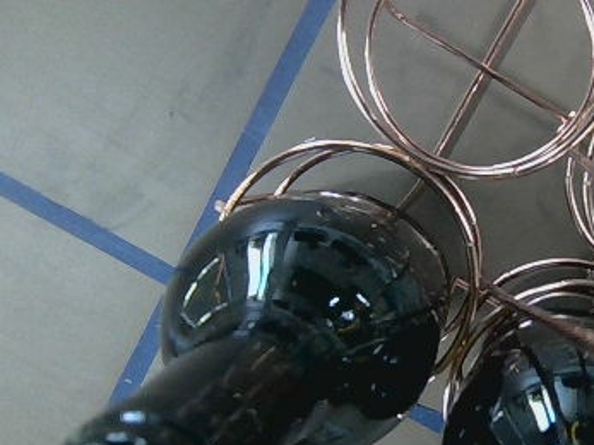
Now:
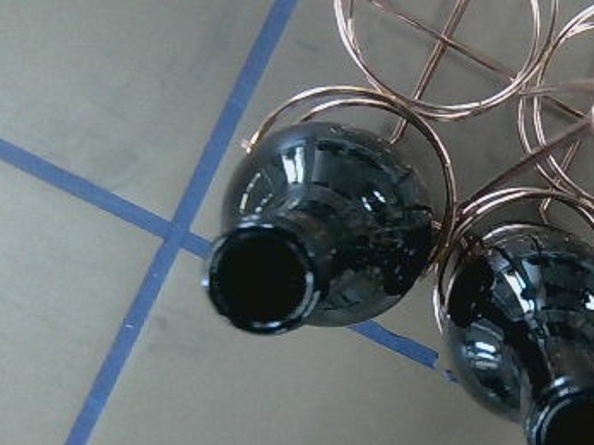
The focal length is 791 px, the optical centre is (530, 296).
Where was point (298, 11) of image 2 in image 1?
[324, 32]
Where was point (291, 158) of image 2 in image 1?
[260, 247]
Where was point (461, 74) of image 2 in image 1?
[507, 113]
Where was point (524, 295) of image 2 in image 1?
[551, 437]
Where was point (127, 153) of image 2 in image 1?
[130, 189]
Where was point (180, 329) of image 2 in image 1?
hidden
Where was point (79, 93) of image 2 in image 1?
[80, 120]
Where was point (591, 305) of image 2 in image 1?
out of view
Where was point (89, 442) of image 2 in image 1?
out of view
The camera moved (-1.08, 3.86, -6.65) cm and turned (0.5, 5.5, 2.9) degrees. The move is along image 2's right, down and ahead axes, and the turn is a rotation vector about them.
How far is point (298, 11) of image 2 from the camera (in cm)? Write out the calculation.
Same point in image 1: (324, 32)
Lens distortion: small
Corrected for the turn = (324, 32) rotated by (-0.5, -5.5, -2.9) degrees = (228, 45)
Parallax in x = 228 - 298 = -70 px
Pixels from centre = 228 - 530 = -302 px
Depth = (focal length * move right - pixels from centre * move ahead) / parallax = (791 * (-1.08) - (-302) * (-6.65)) / (-70) = (-854.28 - 2008.3) / (-70) = -2862.58 / (-70) = 40.9 cm
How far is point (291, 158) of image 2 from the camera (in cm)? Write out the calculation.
Same point in image 1: (260, 247)
Lens distortion: small
Corrected for the turn = (260, 247) rotated by (-0.5, -5.5, -2.9) degrees = (170, 268)
Parallax in x = 170 - 291 = -121 px
Pixels from centre = 170 - 530 = -360 px
Depth = (focal length * move right - pixels from centre * move ahead) / parallax = (791 * (-1.08) - (-360) * (-6.65)) / (-121) = (-854.28 - 2394) / (-121) = -3248.28 / (-121) = 26.8 cm
